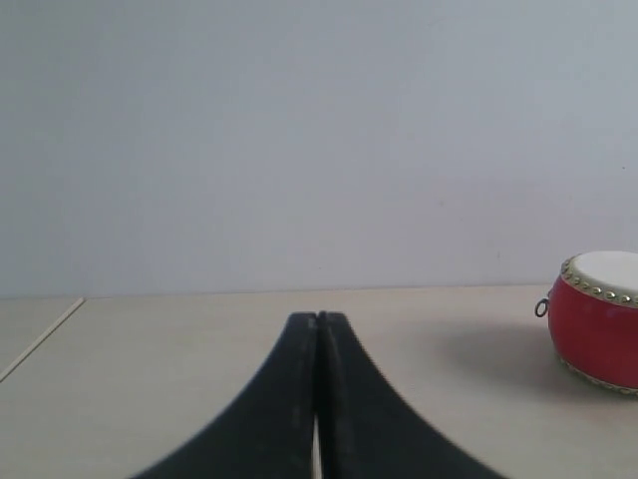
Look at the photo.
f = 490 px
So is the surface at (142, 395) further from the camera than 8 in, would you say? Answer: Yes
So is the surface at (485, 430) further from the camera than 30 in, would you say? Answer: No
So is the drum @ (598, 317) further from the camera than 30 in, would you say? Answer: No
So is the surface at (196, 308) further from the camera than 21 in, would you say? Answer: Yes
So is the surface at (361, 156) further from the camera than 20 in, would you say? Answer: Yes
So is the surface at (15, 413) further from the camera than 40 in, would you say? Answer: No
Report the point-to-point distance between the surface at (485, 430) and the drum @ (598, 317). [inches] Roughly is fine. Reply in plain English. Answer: Straight line: 6 in.
